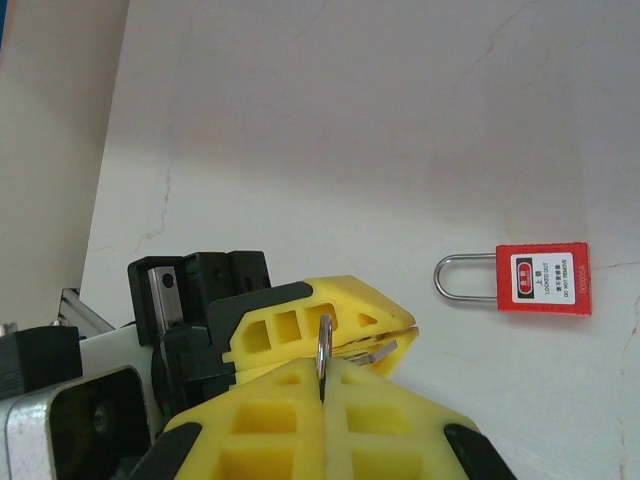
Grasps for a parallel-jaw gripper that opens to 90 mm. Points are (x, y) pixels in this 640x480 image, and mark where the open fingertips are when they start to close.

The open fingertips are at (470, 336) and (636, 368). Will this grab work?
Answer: No

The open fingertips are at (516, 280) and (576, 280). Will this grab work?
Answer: No

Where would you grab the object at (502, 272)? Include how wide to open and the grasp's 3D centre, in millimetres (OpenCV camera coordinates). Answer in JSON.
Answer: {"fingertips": [[484, 277], [617, 278]], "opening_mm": 67, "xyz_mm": [131, 22, 224]}

